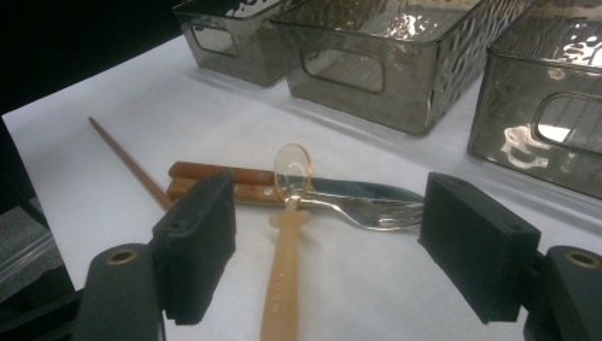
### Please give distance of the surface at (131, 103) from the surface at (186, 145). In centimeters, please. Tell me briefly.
Looks like 14.7cm.

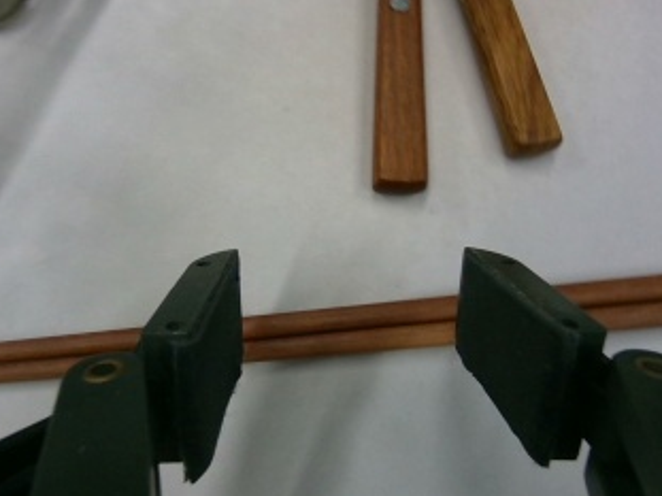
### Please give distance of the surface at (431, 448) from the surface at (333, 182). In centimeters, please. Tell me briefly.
Looks like 8.2cm.

